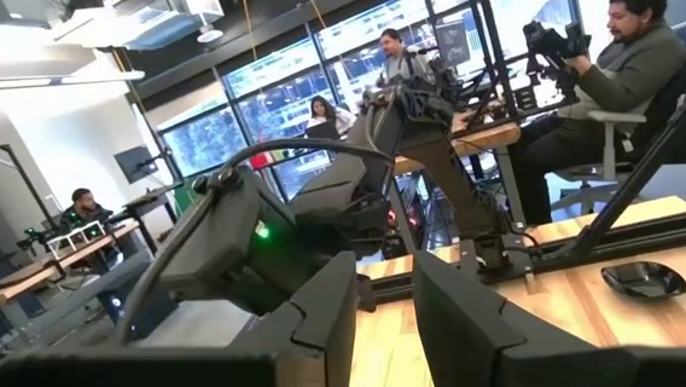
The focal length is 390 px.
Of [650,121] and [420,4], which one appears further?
[420,4]

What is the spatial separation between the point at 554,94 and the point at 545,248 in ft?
5.249

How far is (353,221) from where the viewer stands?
28.3 centimetres

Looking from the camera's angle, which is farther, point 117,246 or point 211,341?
point 117,246

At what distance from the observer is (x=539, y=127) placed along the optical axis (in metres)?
2.164

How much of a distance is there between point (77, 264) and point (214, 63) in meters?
2.755

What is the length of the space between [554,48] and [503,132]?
0.439m

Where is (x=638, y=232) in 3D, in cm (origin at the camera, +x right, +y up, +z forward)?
(50.7, -6.7, 65.4)

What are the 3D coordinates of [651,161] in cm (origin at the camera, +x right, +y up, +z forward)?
(47.5, 4.9, 58.8)

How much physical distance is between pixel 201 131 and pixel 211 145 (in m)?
0.231

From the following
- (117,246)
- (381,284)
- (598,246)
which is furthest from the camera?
(117,246)

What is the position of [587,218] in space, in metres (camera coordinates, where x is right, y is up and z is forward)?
(0.503, -0.051, 0.788)

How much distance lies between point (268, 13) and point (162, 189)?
2342mm

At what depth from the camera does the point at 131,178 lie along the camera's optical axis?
3903mm

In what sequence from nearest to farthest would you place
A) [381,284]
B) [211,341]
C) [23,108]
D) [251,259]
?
[251,259]
[381,284]
[211,341]
[23,108]

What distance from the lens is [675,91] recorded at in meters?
1.828

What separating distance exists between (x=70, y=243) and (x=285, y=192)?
7.419 feet

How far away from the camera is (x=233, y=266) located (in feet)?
0.662

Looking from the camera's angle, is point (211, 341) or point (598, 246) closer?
point (598, 246)

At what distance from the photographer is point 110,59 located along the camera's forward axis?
15.944 feet

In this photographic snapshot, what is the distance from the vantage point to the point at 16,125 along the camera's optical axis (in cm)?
389.6

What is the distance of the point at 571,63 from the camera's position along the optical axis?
1.812 meters

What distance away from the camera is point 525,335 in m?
0.060
